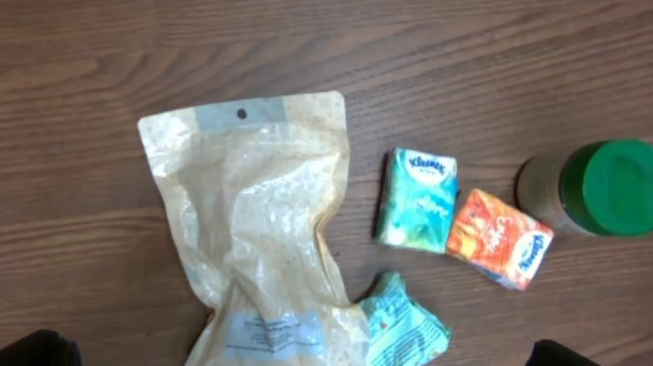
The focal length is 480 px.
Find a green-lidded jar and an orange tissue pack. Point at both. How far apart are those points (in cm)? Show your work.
Green-lidded jar: at (596, 189), depth ≈ 31.3 cm
Orange tissue pack: at (498, 239), depth ≈ 37.0 cm
Offset in the image plane ≈ 5.7 cm
Depth offset = 37.0 - 31.3 = 5.7 cm
Straight-line distance = √(offset in the image plane² + depth offset²) = √(5.7² + 5.7²) = 8.1 cm
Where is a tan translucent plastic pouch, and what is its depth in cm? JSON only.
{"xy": [248, 155], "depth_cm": 34.2}
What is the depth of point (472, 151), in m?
0.396
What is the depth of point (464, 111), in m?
0.397
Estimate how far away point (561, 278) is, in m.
0.398
